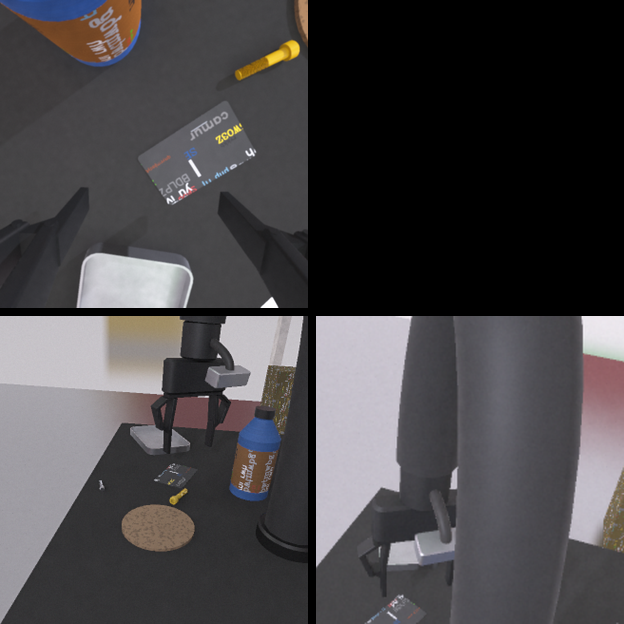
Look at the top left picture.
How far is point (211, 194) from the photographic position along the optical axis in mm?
187

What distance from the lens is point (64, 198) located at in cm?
17.8

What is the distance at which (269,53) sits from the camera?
0.16m

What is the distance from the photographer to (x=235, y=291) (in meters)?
0.21

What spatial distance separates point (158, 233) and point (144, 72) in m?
0.14

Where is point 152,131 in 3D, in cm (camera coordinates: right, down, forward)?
(-0.2, -1.9, 17.0)

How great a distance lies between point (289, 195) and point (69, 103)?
20.5 centimetres

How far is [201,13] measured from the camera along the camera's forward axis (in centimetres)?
15.4

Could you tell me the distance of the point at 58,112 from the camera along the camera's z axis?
6.33 inches

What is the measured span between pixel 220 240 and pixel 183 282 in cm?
5.6

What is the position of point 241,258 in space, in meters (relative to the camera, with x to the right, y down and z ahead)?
(0.082, 0.101, 0.205)

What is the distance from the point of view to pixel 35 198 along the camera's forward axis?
176 millimetres

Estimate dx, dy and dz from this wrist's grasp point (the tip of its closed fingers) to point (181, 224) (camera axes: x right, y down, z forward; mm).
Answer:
(26, 33, 49)

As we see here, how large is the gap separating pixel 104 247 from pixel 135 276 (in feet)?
0.15

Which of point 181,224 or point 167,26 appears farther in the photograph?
point 181,224

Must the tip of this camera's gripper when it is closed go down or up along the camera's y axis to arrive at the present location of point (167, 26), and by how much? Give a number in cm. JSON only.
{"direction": "up", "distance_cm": 12.7}

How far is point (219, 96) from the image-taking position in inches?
6.63

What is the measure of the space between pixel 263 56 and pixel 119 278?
9.09 inches

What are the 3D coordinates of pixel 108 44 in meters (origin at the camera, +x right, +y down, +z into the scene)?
(-0.025, -0.060, 0.111)

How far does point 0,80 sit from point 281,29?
0.22 metres

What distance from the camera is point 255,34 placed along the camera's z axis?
6.30 inches
